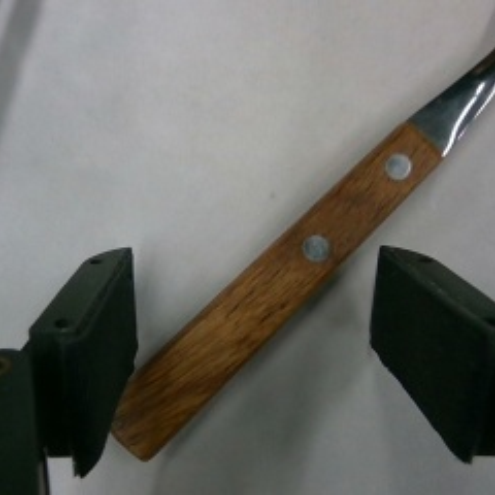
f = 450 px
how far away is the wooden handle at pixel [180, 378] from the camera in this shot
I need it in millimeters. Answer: 99 millimeters
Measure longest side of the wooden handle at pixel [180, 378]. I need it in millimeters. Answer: 98 millimeters
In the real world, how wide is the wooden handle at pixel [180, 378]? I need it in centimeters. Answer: 1.4 centimeters
